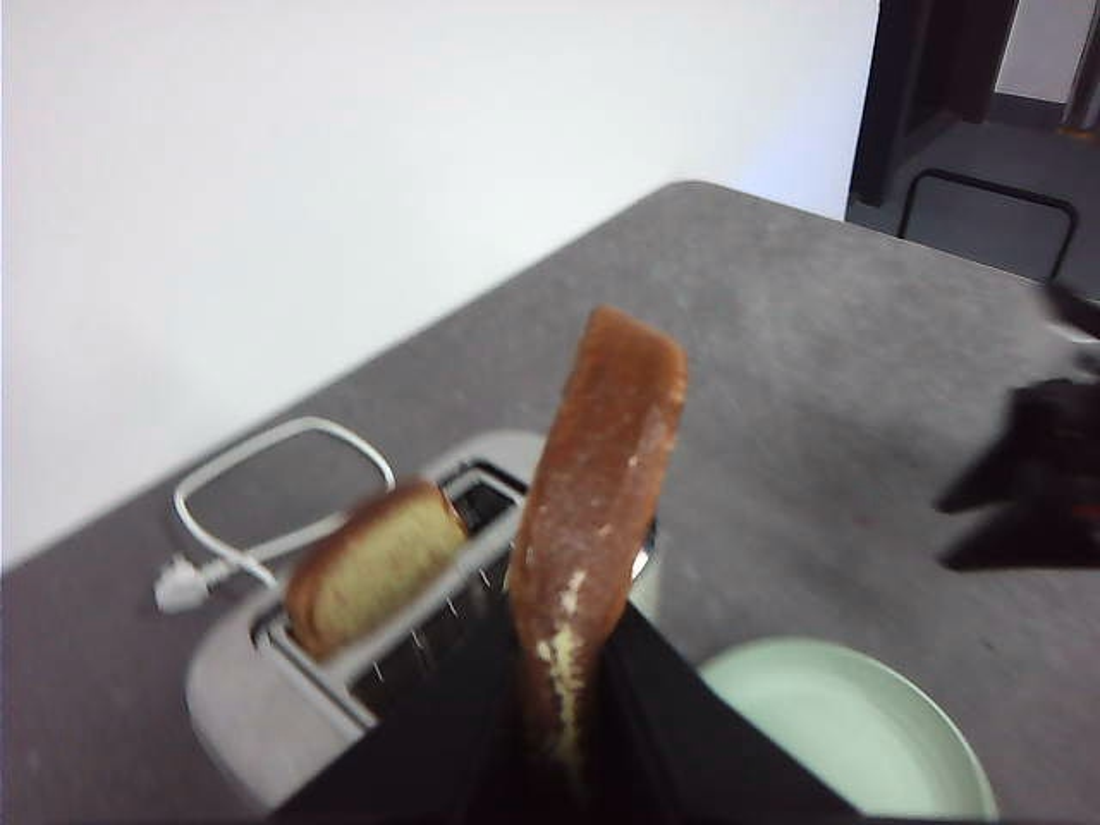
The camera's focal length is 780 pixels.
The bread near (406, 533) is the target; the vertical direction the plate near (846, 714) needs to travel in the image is up.
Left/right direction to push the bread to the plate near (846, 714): right.
